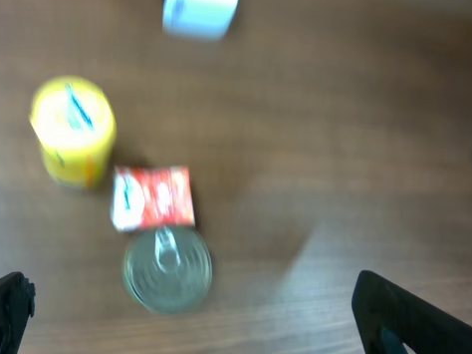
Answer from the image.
estimated width of the red-and-white packet: 71 mm
range to the yellow container: 224 mm
